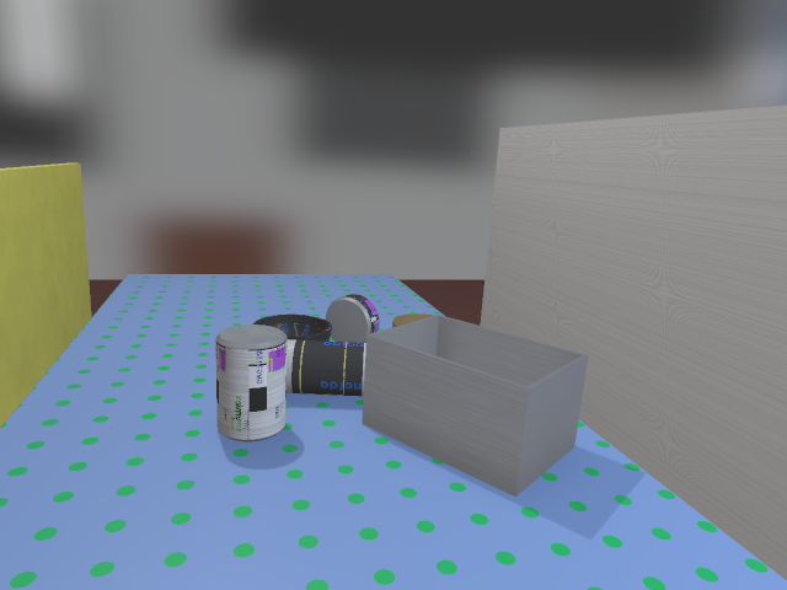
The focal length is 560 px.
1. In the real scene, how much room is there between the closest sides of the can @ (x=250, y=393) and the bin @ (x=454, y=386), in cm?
8.7 cm
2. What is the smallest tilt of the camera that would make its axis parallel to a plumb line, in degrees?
76°
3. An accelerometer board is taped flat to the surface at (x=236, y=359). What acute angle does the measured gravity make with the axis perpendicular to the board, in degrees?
90°
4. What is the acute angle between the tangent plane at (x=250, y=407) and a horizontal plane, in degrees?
90°
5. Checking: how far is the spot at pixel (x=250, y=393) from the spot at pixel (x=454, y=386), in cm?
21.0 cm
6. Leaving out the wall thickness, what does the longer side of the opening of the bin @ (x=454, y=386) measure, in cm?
19.0 cm
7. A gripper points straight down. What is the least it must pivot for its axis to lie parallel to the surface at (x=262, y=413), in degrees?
0°
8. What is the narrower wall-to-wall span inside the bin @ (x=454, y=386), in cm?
12.6 cm
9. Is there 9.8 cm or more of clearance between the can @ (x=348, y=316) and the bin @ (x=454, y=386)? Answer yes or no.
Yes
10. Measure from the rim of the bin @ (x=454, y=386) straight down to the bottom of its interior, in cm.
10.4 cm
